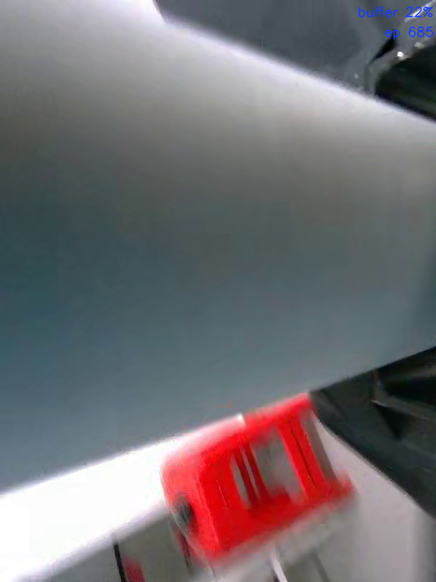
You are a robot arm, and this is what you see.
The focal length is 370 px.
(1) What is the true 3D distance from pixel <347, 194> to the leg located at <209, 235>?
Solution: Approx. 1.0 inches.
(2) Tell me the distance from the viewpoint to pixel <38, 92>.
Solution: Approx. 1.5 inches.
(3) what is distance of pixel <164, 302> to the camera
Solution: Approx. 1.7 inches.
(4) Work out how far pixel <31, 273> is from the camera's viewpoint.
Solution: Approx. 1.4 inches.
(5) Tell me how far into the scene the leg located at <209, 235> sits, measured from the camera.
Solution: Approx. 1.8 inches.
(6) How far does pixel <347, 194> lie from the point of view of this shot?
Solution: Approx. 2.2 inches.
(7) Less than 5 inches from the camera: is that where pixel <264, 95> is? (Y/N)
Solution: Y.
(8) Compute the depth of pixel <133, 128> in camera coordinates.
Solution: Approx. 1.6 inches.
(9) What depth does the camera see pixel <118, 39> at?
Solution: Approx. 1.7 inches.
